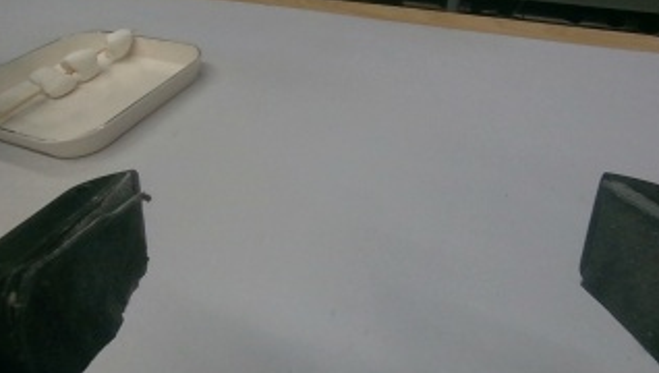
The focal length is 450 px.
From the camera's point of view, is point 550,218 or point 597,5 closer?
point 550,218

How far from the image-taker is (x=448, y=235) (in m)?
0.22

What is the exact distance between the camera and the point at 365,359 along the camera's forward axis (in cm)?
17.7

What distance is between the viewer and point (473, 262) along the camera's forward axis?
0.21 meters

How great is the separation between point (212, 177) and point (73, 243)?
7.93 inches

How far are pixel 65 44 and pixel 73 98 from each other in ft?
0.28

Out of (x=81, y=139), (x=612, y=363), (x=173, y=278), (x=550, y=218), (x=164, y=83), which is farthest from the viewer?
(x=164, y=83)

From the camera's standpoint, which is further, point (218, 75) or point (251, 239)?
point (218, 75)

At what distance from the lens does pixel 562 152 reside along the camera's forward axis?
0.889 ft

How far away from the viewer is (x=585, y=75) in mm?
342

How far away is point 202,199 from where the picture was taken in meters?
0.25

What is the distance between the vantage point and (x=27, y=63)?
36.2 centimetres

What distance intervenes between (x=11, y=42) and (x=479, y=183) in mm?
464

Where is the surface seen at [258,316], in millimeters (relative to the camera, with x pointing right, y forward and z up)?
(-30, 192, -54)

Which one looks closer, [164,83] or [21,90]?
[164,83]

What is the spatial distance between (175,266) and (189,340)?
42 millimetres

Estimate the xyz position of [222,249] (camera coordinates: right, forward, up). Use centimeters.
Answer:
(-5.2, 22.1, -3.1)

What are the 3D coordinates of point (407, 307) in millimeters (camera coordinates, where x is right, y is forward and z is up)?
(33, 194, -51)

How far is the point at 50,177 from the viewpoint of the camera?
26.7 centimetres

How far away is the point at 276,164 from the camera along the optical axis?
0.27 metres

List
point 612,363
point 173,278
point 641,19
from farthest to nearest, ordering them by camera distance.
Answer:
point 641,19, point 173,278, point 612,363

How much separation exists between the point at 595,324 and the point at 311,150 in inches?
6.68

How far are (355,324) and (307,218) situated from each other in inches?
2.55
